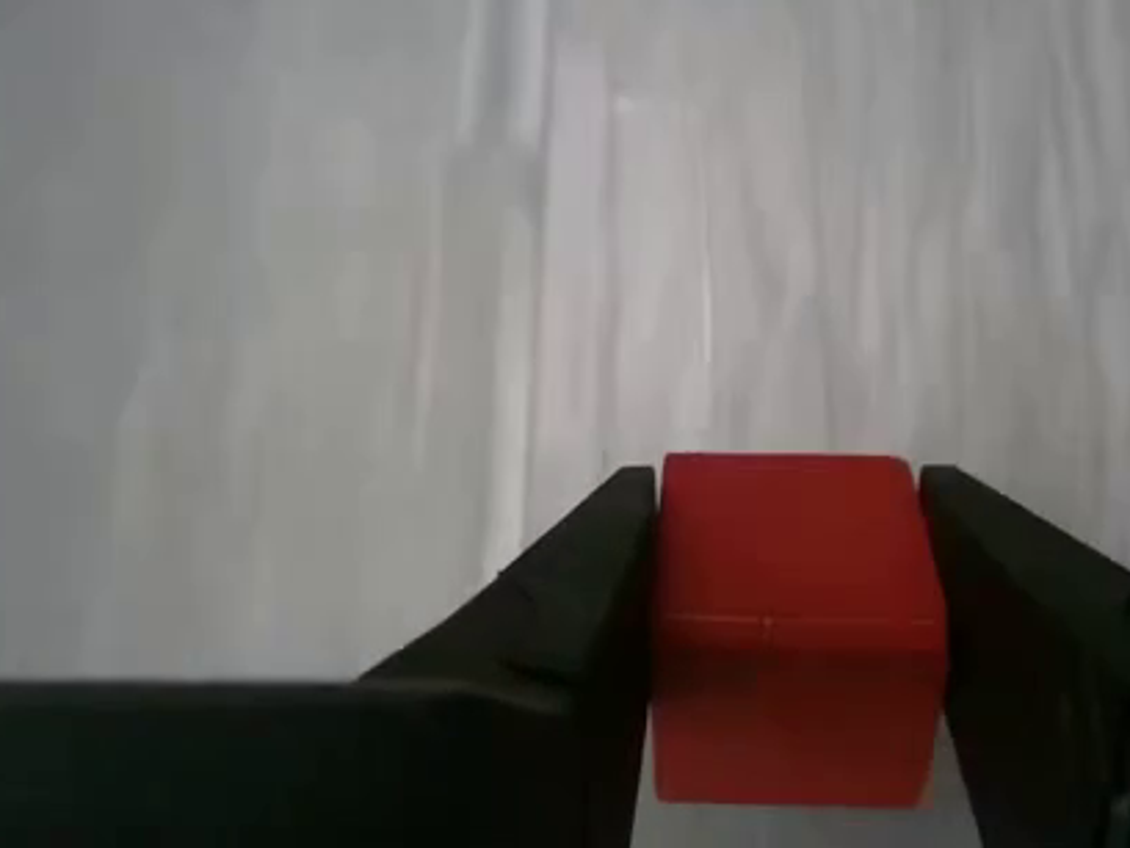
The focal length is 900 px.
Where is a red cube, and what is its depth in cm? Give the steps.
Position in the image: (794, 622)
Edge pixels: (656, 631), (946, 631)
Apparent size = 946 - 656 = 290 px
Actual size ≈ 2.8 cm
Depth = focal length × actual size / apparent size = 900 × 2.8 / 290 = 8.7 cm
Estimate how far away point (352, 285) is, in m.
0.142
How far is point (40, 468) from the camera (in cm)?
13.7
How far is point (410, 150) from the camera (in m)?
0.149
